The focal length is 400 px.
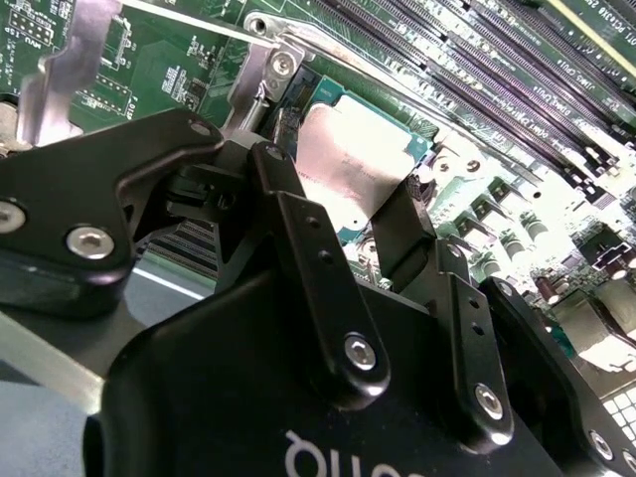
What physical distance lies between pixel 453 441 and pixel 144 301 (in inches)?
5.86

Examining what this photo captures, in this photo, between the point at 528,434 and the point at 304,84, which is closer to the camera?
the point at 528,434

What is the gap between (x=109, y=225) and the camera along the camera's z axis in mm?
68

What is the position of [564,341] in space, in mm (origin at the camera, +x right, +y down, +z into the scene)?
(131, 55, 205)

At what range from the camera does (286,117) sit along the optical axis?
0.14 metres

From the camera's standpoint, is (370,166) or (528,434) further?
(370,166)

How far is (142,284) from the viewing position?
0.18 meters

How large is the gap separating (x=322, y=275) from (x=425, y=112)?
92 mm

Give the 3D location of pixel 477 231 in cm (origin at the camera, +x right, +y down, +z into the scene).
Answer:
(6.9, -0.3, 16.7)

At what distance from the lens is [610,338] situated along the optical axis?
17.1 centimetres

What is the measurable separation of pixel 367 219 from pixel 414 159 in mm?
31

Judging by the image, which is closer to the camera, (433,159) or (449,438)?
(449,438)

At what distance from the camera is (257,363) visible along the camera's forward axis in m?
0.07

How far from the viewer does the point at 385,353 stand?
2.79 inches

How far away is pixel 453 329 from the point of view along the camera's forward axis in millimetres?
89

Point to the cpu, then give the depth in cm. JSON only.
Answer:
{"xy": [353, 165], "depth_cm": 14.9}

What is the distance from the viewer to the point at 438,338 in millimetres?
92

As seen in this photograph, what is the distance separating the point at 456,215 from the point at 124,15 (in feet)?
0.48
